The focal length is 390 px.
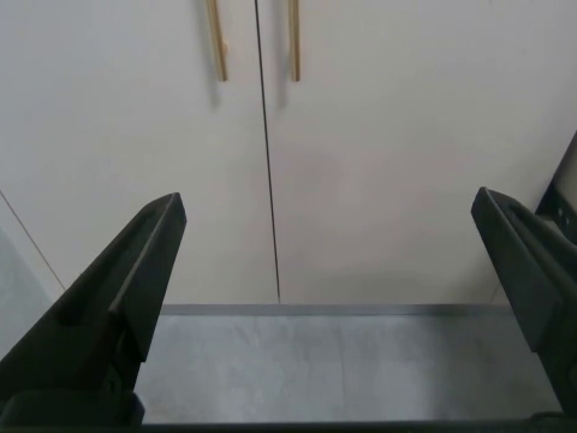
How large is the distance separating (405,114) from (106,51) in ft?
1.071

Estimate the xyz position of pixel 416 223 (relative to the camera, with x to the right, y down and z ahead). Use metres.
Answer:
(0.178, 0.009, 0.532)

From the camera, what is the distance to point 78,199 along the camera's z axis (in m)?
0.542

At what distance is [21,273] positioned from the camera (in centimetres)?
63.4

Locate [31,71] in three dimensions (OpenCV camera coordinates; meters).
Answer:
(-0.279, -0.158, 0.433)

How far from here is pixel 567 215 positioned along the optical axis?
518mm

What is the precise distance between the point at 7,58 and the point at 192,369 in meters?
0.542

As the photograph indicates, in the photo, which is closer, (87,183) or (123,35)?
(123,35)

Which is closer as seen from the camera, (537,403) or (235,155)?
(235,155)

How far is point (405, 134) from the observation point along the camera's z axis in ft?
1.474

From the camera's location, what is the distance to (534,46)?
15.00 inches

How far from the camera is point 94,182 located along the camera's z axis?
520 mm

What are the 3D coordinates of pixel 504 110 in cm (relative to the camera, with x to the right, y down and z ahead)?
(24.1, -11.9, 42.5)

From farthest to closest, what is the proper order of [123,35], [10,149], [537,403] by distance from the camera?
1. [537,403]
2. [10,149]
3. [123,35]

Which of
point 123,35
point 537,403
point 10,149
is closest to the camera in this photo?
point 123,35

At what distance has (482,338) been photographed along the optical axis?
2.386 ft

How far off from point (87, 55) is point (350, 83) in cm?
27.9

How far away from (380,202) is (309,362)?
354 mm

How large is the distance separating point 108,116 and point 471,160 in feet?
1.424

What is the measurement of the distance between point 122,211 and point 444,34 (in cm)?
45.4

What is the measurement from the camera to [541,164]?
46.5 cm

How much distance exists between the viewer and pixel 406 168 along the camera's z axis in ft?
1.570
